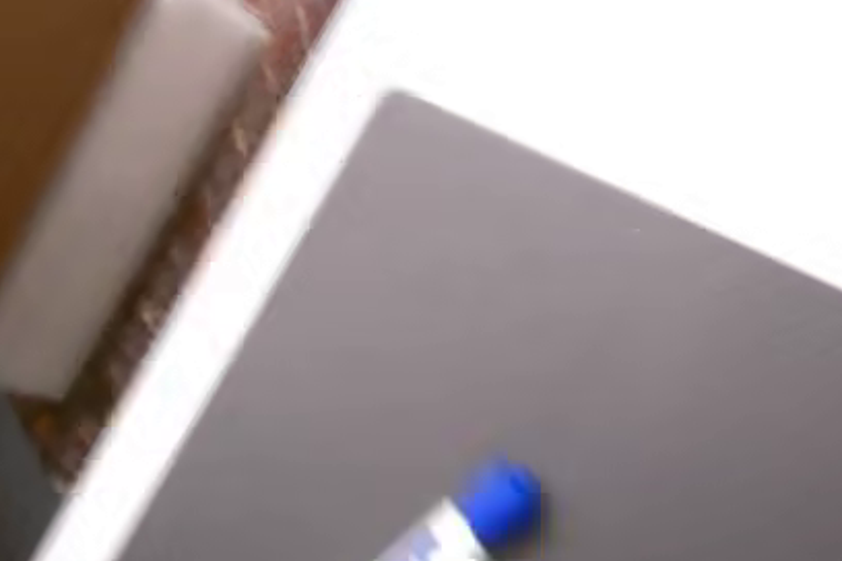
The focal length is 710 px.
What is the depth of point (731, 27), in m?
0.253
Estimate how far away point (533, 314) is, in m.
0.276
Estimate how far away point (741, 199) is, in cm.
23.6
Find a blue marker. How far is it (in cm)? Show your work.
Position in the image: (496, 502)
Opposite edges: (440, 506), (486, 558)
Size in pixels = √((486 − 440)² + (558 − 506)²) = 69 px
Physical size ≈ 2.5 cm
Distance from the camera = focal length × physical size ÷ size in pixels = 710 × 2.5 ÷ 69 = 25.7 cm
